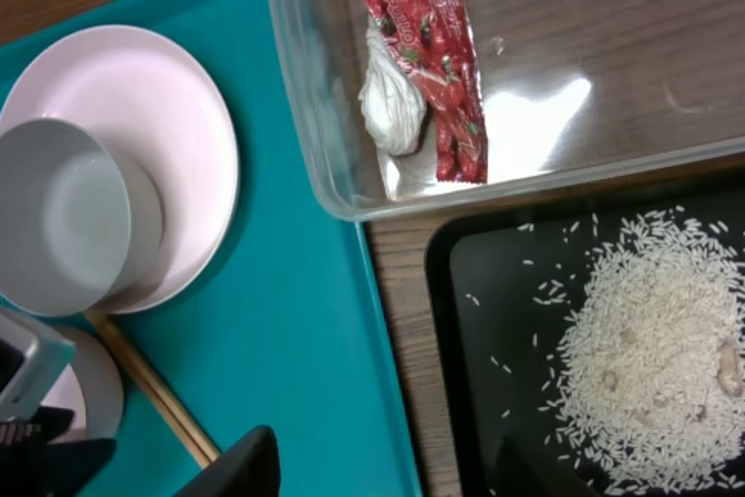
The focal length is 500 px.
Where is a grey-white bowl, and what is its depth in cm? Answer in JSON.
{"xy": [65, 211], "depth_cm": 34.6}
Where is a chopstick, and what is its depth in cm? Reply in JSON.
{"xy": [173, 413], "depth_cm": 34.1}
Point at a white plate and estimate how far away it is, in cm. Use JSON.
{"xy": [117, 81], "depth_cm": 33.3}
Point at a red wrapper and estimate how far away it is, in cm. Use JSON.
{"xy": [426, 31], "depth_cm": 26.5}
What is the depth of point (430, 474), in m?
0.312
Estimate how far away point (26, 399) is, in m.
0.226
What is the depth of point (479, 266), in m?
0.298
